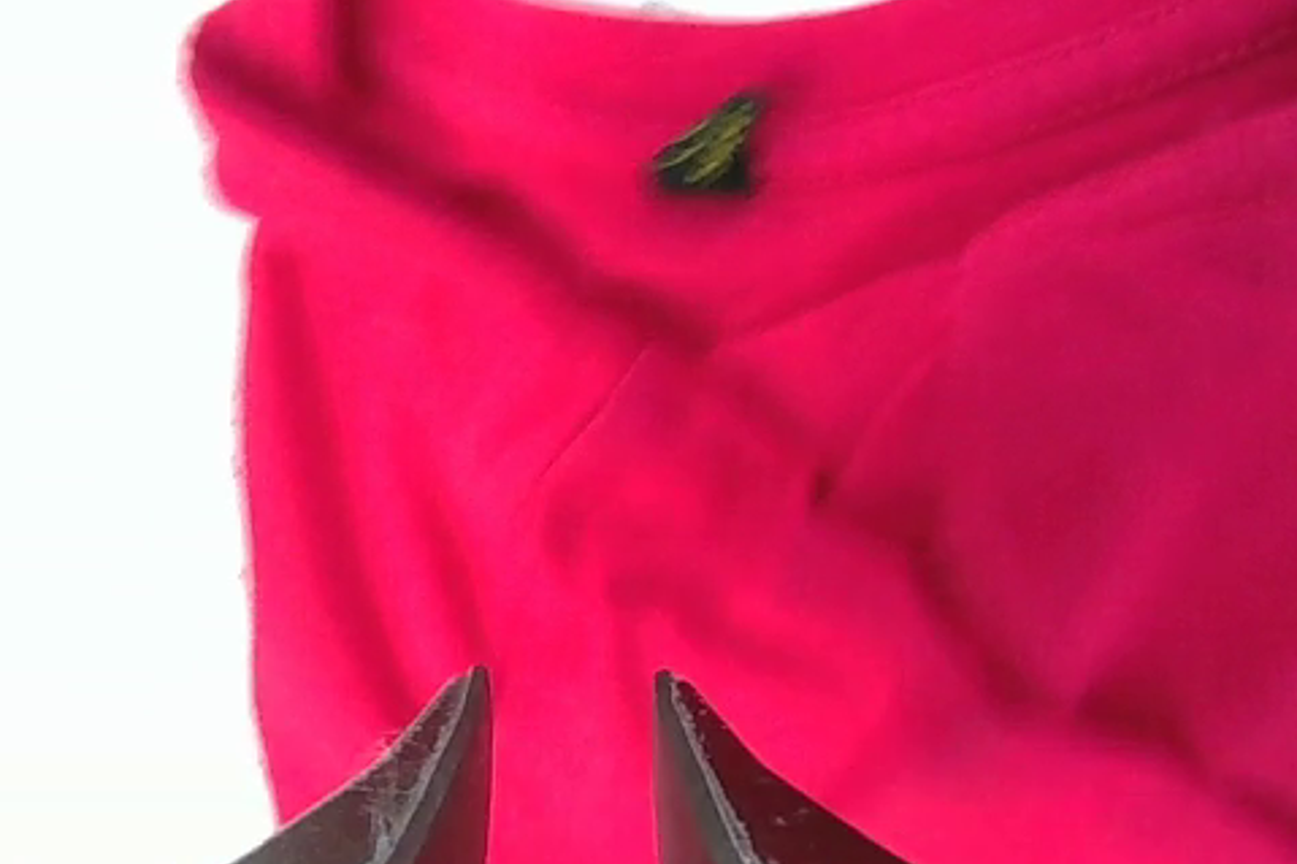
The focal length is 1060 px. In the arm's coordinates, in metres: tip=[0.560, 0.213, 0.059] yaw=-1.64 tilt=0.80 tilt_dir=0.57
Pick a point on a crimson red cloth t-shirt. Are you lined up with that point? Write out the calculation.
Crimson red cloth t-shirt: at (1005, 445)
Spot straight below the gripper: (671, 638)
Error right in the picture ≈ 0.050 m
Error up in the picture ≈ 0.035 m
Picture right, in the arm's axes = (cos(yaw), sin(yaw)) = (cos(-1.64), sin(-1.64)) = (-0.069, -0.998)
Picture up, in the arm's axes = (-sin(yaw), cos(yaw)) = (0.998, -0.069)
Move = error right × picture right + error up × picture up = 0.050 × (-0.069, -0.998) + 0.035 × (0.998, -0.069) = (0.031, -0.052) m
New position = tip + move = (0.560, 0.213) + (0.031, -0.052) = (0.591, 0.161) m
Length of the move = √(0.031² + (-0.052)²) = 0.061 m
Lined up (within 0.02 m)? 0.061 ≥ 0.02, so no
